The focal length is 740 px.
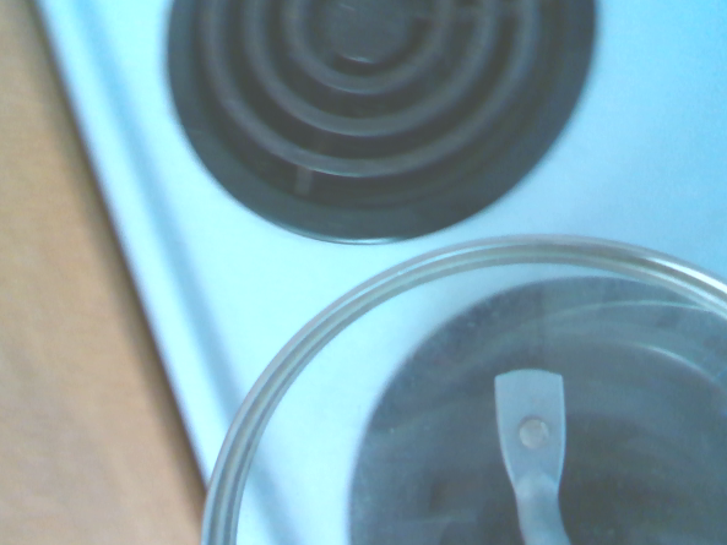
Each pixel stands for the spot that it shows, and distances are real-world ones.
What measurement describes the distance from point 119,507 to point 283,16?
0.719ft

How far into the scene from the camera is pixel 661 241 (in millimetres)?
308

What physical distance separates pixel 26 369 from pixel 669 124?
28.9 cm

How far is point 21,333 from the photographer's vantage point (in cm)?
31.9

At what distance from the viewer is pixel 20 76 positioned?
33.0cm

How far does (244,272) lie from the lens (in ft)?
1.057

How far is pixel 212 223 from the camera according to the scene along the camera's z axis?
32.5cm

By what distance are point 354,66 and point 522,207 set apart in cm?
9.4

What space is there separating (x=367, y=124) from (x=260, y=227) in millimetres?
64

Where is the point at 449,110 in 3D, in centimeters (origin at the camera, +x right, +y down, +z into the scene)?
(3.6, -6.8, 31.4)

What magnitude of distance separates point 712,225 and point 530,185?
0.247 ft

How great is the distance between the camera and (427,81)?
1.040 ft

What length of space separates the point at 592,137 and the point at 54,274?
235mm

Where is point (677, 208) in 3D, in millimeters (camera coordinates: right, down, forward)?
(130, -26, 309)

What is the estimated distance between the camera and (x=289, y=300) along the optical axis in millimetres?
320

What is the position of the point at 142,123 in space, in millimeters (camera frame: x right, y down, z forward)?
(-98, -67, 332)

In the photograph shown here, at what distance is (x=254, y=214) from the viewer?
0.324 m

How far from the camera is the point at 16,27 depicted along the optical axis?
333 millimetres
